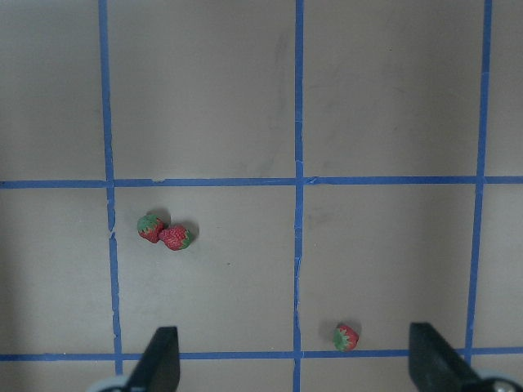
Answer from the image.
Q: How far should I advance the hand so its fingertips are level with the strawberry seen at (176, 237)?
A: Around 0.303 metres.
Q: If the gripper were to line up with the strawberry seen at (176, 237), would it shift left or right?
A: Left.
